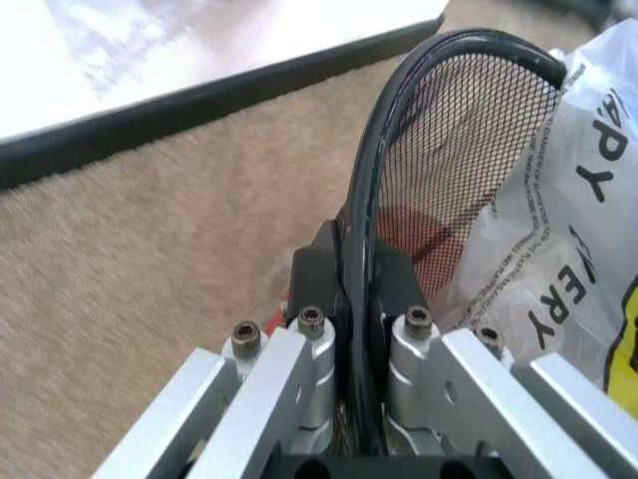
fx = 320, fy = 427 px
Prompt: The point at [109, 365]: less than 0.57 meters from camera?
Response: yep

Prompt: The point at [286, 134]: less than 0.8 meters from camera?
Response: yep

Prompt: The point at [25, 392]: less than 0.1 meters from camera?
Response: nope

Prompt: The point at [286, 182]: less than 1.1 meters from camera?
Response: yep

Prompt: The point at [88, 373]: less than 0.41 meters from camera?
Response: yep

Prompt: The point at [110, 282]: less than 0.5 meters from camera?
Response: yep

